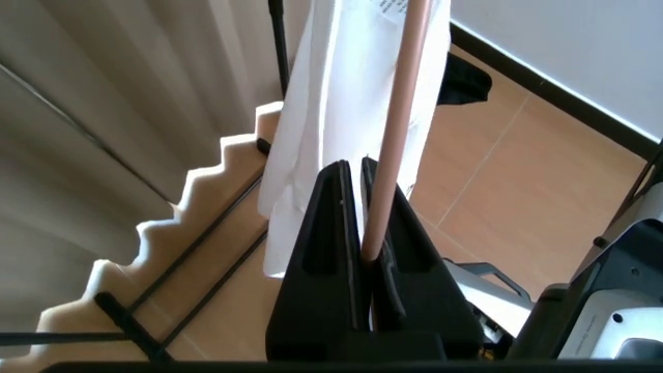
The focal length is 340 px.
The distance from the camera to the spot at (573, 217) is 128.4 centimeters.
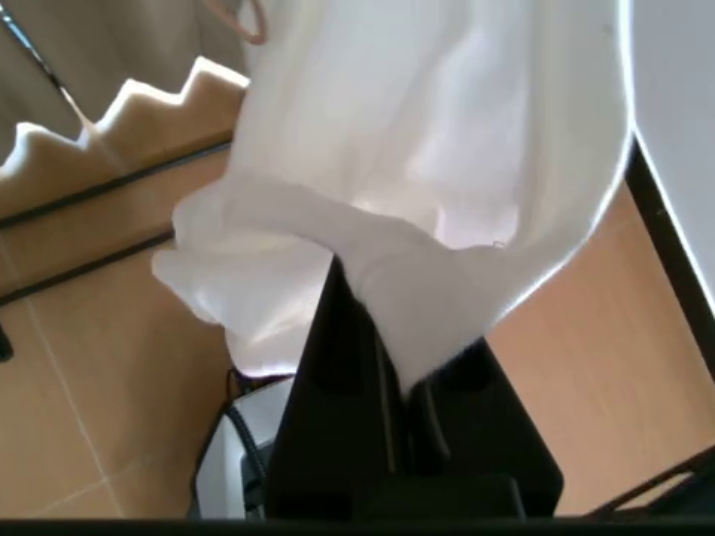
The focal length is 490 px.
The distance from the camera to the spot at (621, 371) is 144.2 centimeters.
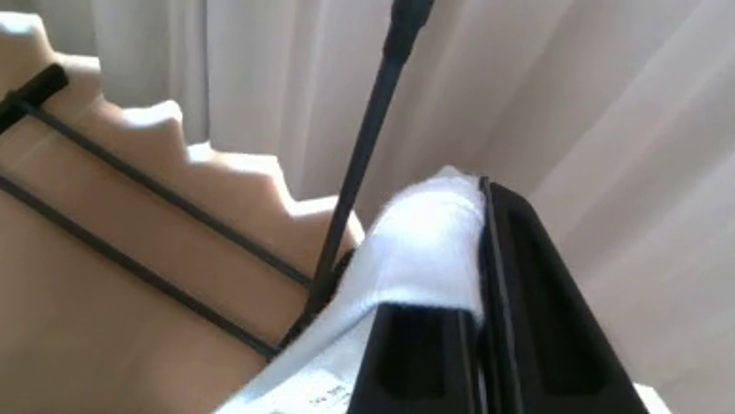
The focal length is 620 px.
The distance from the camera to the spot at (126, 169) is 132.2 centimeters.
